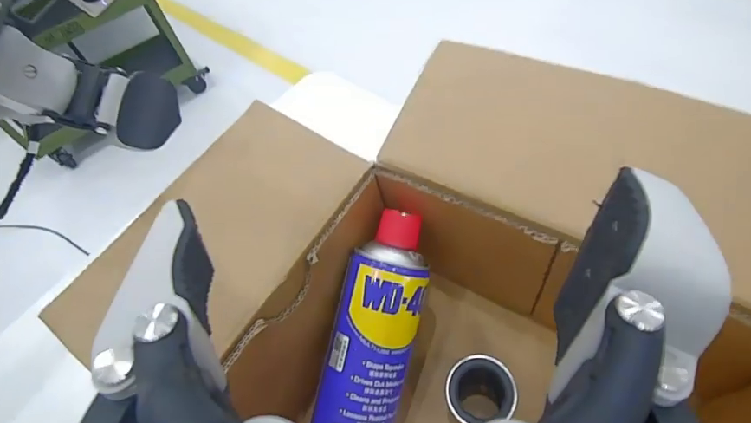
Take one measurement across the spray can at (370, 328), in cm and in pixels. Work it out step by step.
Physical size: about 6.3 cm
Endpoints: (334, 320), (415, 338)
Size in pixels = sqrt((415 - 334)^2 + (338 - 320)^2) = 83 px
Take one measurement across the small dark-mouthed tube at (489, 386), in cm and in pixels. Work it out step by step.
Physical size: about 5.3 cm
Endpoints: (446, 399), (514, 379)
Size in pixels = sqrt((514 - 446)^2 + (399 - 379)^2) = 71 px
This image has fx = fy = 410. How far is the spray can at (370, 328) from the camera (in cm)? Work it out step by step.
Depth = focal length * physical size / size in pixels = 410 * 6.3 / 83 = 31.1 cm
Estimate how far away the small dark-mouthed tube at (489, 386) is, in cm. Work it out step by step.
Depth = focal length * physical size / size in pixels = 410 * 5.3 / 71 = 30.6 cm
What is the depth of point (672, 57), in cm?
142.6
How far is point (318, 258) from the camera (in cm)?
29.8
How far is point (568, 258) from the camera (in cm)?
28.0
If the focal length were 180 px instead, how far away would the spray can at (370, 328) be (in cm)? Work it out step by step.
Depth = focal length * physical size / size in pixels = 180 * 6.3 / 83 = 13.7 cm
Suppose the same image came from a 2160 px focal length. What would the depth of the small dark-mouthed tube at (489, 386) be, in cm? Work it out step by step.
Depth = focal length * physical size / size in pixels = 2160 * 5.3 / 71 = 161.2 cm
